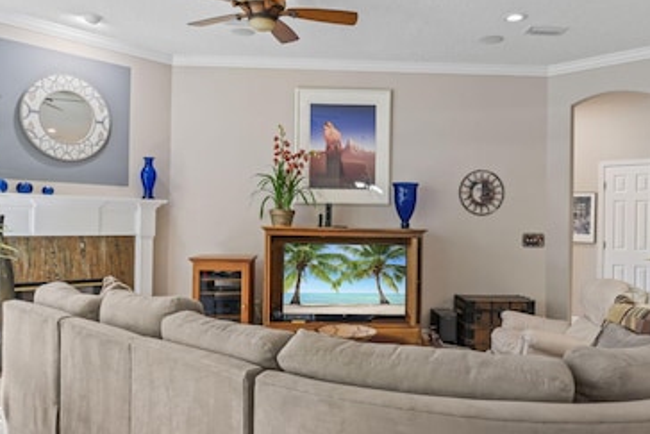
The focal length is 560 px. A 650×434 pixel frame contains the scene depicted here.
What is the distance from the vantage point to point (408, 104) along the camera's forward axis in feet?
18.7

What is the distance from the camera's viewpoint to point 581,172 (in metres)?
7.10

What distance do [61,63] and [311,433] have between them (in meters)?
4.50

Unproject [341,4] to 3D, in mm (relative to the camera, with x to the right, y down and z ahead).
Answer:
(131, -1572, 4123)

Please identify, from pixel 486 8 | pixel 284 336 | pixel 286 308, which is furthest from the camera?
pixel 286 308

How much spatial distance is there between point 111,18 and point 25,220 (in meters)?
1.75

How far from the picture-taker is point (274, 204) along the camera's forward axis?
563 cm

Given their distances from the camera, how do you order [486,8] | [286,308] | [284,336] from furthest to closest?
[286,308] > [486,8] > [284,336]

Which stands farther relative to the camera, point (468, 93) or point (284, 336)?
point (468, 93)

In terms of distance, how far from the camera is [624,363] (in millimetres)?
1468

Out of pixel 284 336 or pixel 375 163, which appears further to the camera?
pixel 375 163

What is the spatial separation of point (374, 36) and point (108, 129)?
2.56 metres

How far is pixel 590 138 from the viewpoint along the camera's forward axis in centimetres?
706

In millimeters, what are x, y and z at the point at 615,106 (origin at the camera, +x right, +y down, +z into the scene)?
(3597, -1371, 6786)

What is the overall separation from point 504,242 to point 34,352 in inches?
176

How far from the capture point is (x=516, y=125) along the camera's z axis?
18.8 ft

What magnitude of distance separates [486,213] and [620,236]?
2.17m

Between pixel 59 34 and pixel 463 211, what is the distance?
409 centimetres

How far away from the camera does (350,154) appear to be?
5.65m

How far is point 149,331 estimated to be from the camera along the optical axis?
2190 mm

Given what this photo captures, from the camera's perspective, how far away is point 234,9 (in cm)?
434

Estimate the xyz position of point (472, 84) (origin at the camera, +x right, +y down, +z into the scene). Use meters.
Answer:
(1.54, -1.37, 5.74)

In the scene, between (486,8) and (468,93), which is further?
(468,93)
